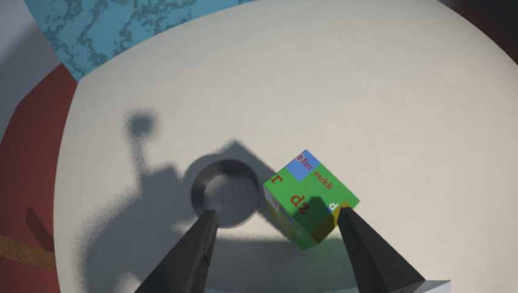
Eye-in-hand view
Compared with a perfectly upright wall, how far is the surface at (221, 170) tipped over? 11°
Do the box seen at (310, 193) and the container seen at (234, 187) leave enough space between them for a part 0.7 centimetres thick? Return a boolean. true
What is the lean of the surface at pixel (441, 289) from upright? 89°
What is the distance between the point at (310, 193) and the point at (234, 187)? 13.1 centimetres
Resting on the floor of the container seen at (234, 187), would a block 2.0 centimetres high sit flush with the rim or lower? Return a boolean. true
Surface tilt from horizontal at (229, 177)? 0°
